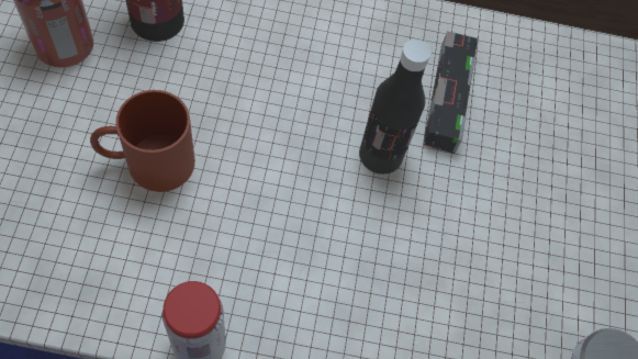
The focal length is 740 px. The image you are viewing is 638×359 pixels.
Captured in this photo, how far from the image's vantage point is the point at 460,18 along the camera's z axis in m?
1.114

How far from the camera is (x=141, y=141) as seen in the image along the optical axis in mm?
967

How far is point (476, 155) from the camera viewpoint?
100.9cm

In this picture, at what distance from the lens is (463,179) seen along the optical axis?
0.991 metres

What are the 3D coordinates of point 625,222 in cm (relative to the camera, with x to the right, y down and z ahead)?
(40.6, 5.7, 98.4)

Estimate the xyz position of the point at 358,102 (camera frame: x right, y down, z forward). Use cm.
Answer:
(5.5, -10.6, 103.0)

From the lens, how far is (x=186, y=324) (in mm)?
721

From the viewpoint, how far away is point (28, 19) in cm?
92.1

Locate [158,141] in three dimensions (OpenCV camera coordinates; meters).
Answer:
(-0.209, -0.050, 0.970)

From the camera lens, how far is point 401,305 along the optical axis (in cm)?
90.4

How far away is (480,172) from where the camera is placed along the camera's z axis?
998 millimetres

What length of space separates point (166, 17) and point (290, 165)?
26.4cm

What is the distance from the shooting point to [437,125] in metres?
0.981

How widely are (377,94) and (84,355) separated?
451 millimetres
